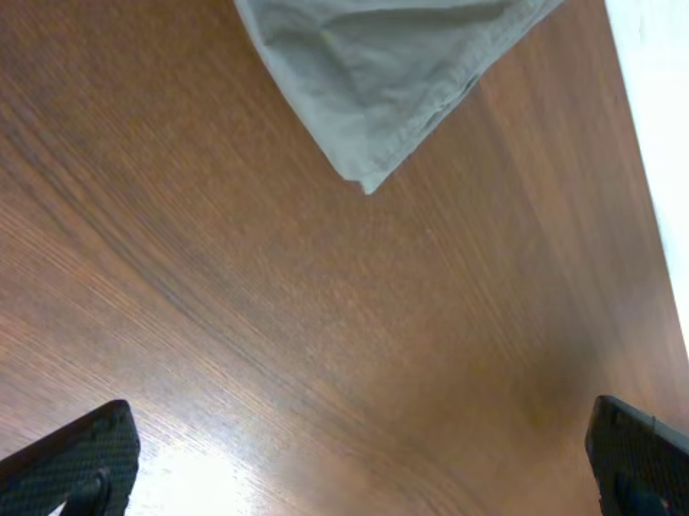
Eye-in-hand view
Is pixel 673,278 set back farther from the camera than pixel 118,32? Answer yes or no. yes
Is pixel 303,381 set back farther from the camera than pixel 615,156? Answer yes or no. no
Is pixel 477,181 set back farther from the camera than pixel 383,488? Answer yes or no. no
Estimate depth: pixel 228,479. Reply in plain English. From the lens, pixel 228,479 is about 355 millimetres away.
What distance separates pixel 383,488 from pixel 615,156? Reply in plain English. Measured point to point, pixel 383,488 and pixel 615,156 are 404 millimetres apart.
